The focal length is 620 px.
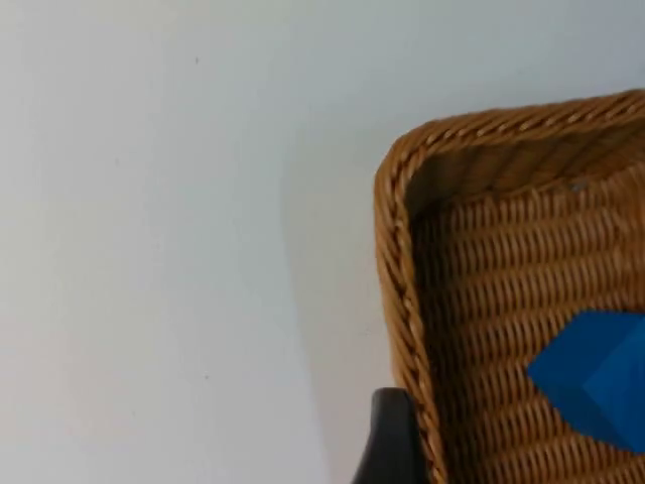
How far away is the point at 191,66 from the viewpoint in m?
0.308

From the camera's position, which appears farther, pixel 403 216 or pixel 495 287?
pixel 495 287

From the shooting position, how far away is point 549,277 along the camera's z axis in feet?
1.147

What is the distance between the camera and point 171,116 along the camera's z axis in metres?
0.306

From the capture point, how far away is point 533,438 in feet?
1.134

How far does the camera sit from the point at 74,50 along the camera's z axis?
0.293 metres

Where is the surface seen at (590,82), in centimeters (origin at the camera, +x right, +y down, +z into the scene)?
(15.6, -10.1, 36.9)

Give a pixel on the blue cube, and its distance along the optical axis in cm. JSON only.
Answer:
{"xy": [600, 388], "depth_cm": 29.6}

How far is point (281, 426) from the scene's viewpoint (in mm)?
320

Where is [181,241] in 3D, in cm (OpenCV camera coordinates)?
(-7.2, -0.6, 30.8)

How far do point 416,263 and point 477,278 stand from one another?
0.036 metres

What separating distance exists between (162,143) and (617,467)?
310 mm

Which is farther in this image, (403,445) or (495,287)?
(495,287)

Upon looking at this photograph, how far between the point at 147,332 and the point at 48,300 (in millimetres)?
47

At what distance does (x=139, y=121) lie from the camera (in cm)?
30.2

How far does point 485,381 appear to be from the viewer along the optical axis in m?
0.339

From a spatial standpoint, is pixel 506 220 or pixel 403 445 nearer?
pixel 403 445

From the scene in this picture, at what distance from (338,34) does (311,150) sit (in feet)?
0.206
